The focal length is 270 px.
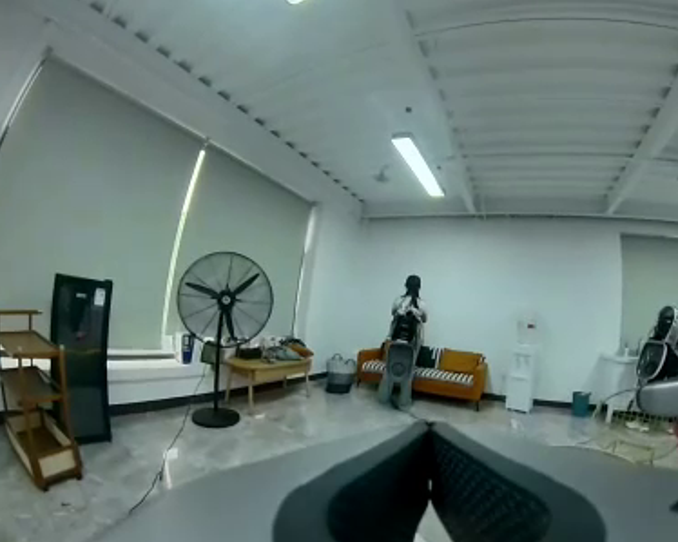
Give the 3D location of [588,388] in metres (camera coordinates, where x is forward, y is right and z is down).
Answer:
(2.329, 3.077, 1.526)

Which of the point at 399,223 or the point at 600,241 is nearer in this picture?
the point at 600,241

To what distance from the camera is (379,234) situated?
4627 millimetres

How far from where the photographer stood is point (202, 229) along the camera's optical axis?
287.1 cm

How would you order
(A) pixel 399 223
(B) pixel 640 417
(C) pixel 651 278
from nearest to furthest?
1. (B) pixel 640 417
2. (C) pixel 651 278
3. (A) pixel 399 223

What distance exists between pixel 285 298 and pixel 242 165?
174.3cm

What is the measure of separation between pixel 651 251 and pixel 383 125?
3.900 m

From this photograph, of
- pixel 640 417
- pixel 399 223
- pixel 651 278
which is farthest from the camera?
pixel 399 223

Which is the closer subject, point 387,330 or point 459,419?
point 459,419

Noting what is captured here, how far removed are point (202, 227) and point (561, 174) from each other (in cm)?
399.5

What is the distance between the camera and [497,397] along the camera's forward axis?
3016 mm

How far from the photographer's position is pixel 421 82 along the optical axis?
173.7 centimetres

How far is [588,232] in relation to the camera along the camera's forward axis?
2.711 meters

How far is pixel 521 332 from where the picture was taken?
9.327 feet

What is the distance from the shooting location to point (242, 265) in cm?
240.3

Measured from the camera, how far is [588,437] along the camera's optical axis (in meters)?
1.586

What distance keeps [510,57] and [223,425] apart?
3.548 meters

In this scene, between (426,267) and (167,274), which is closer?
(167,274)

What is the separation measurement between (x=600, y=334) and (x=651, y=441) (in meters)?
1.589

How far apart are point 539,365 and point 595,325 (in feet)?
3.098

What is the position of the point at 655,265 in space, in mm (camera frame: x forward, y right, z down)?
(2076, 4100, -164)

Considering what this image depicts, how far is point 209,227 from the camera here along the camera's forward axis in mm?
2935

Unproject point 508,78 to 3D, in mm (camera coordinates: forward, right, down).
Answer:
(1551, 1148, -1488)
